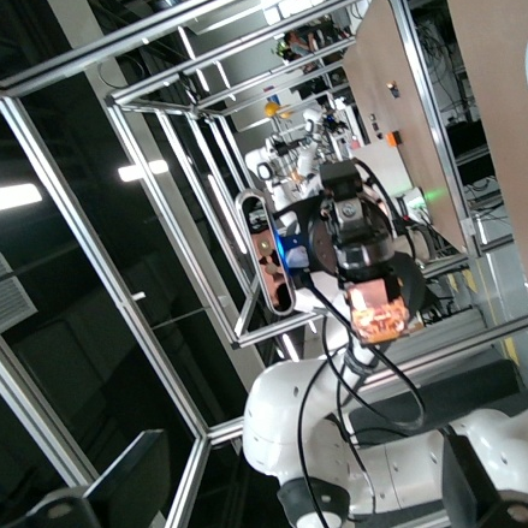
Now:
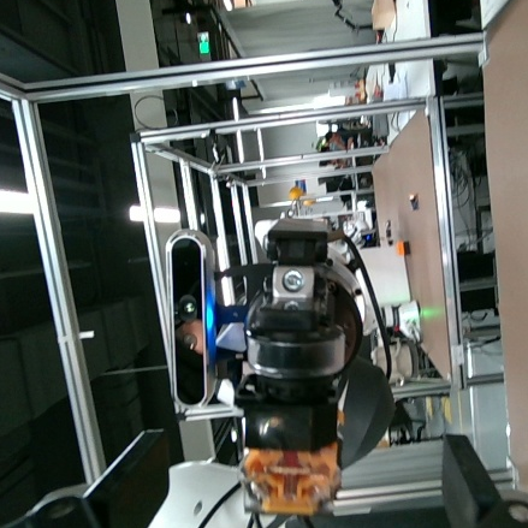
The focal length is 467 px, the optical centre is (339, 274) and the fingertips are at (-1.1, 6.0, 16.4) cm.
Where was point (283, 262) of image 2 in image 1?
[337, 199]
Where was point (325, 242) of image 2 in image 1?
[360, 177]
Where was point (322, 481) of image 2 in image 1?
[399, 318]
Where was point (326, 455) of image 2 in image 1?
[397, 303]
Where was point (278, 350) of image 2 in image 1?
[356, 252]
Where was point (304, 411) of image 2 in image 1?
[379, 282]
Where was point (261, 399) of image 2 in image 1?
[352, 283]
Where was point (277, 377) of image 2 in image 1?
[360, 267]
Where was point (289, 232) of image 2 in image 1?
[335, 179]
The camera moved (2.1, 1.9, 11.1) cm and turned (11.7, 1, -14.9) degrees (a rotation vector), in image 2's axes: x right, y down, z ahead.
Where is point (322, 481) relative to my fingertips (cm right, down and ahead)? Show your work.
In image 1: (399, 318)
Lens distortion: small
Corrected for the turn = (399, 318) rotated by (-11.7, -1, 14.9) degrees = (367, 430)
Parallax in y = 430 - 481 = -51 px
Pixels from centre = 430 - 274 = 156 px
Depth = (focal length * move down - pixels from centre * move ahead) / parallax = (467 * 1.9 - 156 * 11.1) / (-51) = (887.3 - 1731.6) / (-51) = -844.3 / (-51) = 16.6 cm
Right of the camera = (x - centre x) * depth / focal length = (322 - 339) * 16.6 / 467 = -0.6 cm
Down from the camera = (y - centre y) * depth / focal length = (481 - 274) * 16.6 / 467 = 7.4 cm
Offset = (right, down, depth) - fingertips = (-0.6, 7.4, 16.6) - (-1.1, 6.0, 16.4) = (0.5, 1.4, 0.2) cm
Would closing now pinch that exact spot? maybe
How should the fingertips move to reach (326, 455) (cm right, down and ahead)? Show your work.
In image 1: (397, 303)
Lens distortion: small
Corrected for the turn = (397, 303) rotated by (-11.7, -1, 14.9) degrees = (368, 414)
Parallax in x = 368 - 326 = 42 px
Pixels from centre = 368 - 339 = 29 px
Depth = (focal length * move right - pixels from centre * move ahead) / parallax = (467 * 2.1 - 29 * 11.1) / 42 = (980.7 - 321.9) / 42 = 658.8 / 42 = 15.7 cm
Right of the camera = (x - centre x) * depth / focal length = (326 - 339) * 15.7 / 467 = -0.4 cm
Down from the camera = (y - centre y) * depth / focal length = (455 - 274) * 15.7 / 467 = 6.1 cm
Offset = (right, down, depth) - fingertips = (-0.4, 6.1, 15.7) - (-1.1, 6.0, 16.4) = (0.7, 0.1, -0.7) cm
Would closing now pinch that exact spot? yes
